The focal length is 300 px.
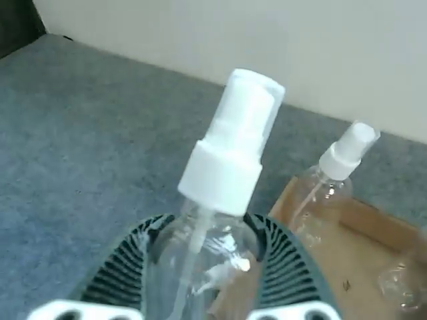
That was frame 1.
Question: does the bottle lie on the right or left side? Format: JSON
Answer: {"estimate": "right"}

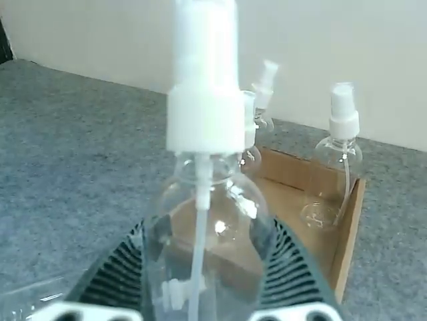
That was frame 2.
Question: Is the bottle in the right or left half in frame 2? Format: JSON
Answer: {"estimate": "right"}

